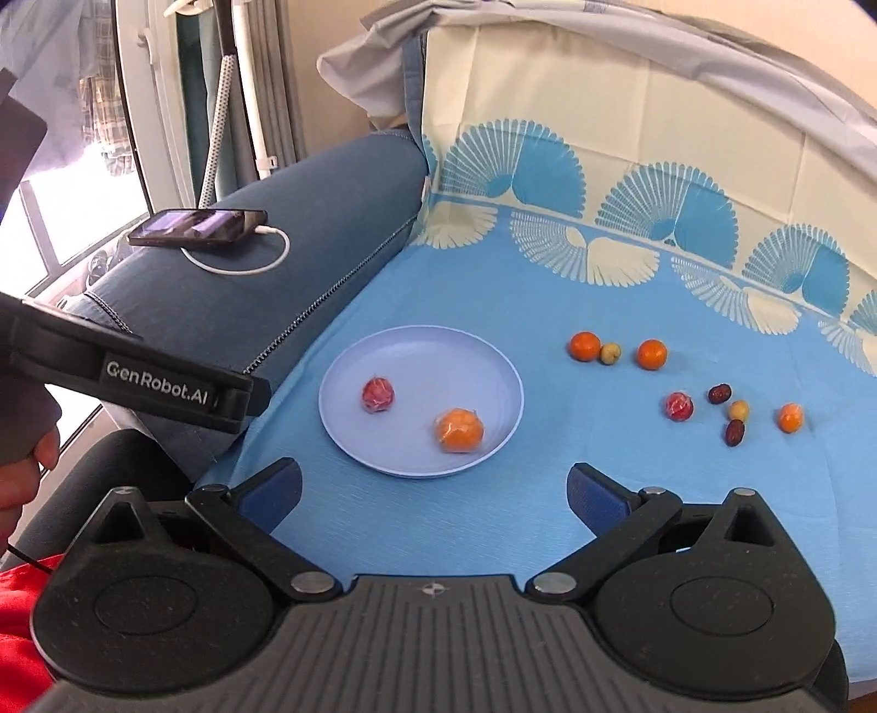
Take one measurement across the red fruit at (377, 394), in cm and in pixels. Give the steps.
Real size ≈ 3.3 cm
Edge pixels: (373, 377), (381, 411)
Size in pixels = √((381 - 373)² + (411 - 377)²) = 35 px
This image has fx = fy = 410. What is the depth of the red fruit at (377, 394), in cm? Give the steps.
Depth = focal length · real size / size in pixels = 410 · 3.3 / 35 = 38.7 cm
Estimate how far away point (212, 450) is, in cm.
33.4
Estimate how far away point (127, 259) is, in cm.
34.7
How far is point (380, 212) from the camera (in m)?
0.592
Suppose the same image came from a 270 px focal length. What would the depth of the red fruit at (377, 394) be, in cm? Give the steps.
Depth = focal length · real size / size in pixels = 270 · 3.3 / 35 = 25.5 cm
